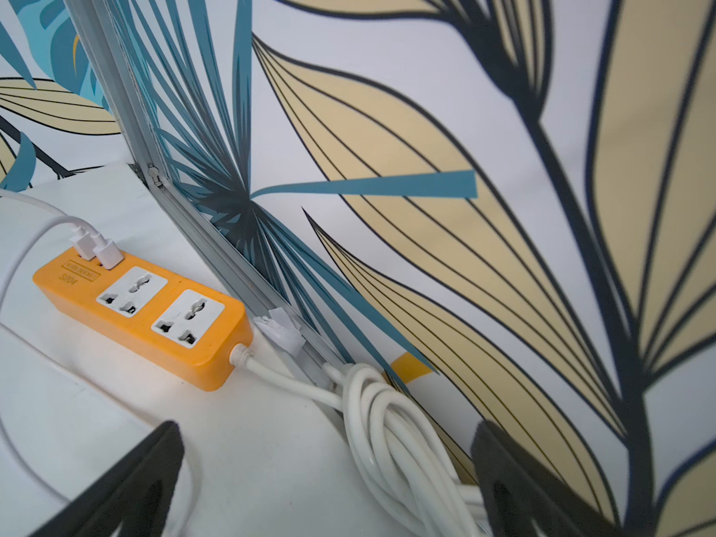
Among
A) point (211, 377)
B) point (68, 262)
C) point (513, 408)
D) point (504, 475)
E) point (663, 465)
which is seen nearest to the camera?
point (504, 475)

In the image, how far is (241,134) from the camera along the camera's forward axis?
217mm

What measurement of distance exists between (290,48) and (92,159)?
40.5 centimetres

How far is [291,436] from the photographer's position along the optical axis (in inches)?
6.92

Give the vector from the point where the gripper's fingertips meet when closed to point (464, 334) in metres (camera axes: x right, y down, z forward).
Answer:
(0.061, -0.019, 0.061)

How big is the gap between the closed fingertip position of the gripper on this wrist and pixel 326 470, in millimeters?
90

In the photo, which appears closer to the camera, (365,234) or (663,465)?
(663,465)

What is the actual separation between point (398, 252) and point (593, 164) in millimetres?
86

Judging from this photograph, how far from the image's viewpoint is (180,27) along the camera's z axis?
0.681 feet

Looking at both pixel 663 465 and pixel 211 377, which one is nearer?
pixel 663 465

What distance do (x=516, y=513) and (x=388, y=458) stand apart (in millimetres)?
90

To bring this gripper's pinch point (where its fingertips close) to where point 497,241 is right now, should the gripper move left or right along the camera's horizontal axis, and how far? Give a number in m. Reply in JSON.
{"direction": "right", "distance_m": 0.061}

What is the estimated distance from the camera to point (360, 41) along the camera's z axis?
11.8cm

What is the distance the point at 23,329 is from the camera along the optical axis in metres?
0.201

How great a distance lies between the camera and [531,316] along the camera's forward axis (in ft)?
0.406

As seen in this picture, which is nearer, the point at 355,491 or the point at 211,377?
the point at 355,491

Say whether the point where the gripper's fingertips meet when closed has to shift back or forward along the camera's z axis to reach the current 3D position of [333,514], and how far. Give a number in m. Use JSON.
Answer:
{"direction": "forward", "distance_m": 0.058}

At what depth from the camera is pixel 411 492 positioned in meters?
0.156

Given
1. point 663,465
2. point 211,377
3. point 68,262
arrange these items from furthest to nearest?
point 68,262, point 211,377, point 663,465

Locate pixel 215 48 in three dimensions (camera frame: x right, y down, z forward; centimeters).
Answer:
(-9.5, -13.6, 18.8)

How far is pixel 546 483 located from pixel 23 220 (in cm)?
45.7

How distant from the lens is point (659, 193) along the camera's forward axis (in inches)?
3.27

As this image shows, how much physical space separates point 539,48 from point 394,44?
4.8 centimetres

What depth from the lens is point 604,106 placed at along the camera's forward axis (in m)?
0.082

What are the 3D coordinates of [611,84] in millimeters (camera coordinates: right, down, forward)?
(60, -41, 79)

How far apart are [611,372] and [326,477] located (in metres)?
0.136

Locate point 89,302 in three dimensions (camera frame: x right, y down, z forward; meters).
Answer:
(-0.187, 0.022, 0.190)
